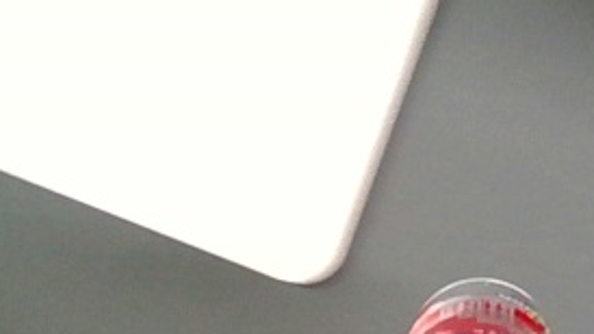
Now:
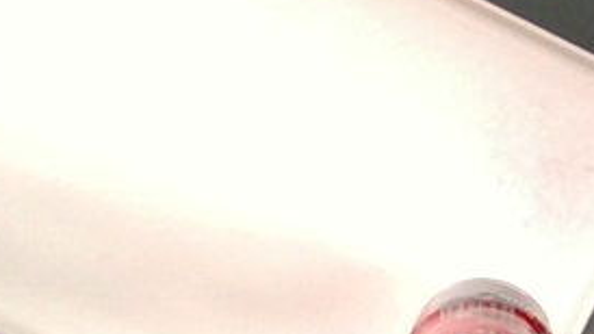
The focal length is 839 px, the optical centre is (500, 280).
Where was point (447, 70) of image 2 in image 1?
out of view
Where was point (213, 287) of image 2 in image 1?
[120, 104]
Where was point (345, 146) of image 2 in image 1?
out of view
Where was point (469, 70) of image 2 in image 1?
out of view
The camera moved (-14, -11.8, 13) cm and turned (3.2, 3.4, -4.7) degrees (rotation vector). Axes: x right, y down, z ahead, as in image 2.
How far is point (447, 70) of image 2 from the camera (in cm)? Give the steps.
Same point in image 1: out of view, so can't triangulate
Depth by eye ≈ 43.4 cm
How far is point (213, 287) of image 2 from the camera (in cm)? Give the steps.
Same point in image 1: (120, 104)
Lens distortion: small
Corrected for the turn = (120, 104) rotated by (-3.2, -3.4, 4.7) degrees = (77, 115)
Disparity in y = 115 - 287 = -172 px
Pixels from centre = 115 - 280 = -165 px
Depth = (focal length · move down - pixels from centre · move ahead) / disparity = (839 · (-11.8) - (-165) · 13) / (-172) = (-9900.2 - (-2145)) / (-172) = -7755.2 / (-172) = 45.1 cm
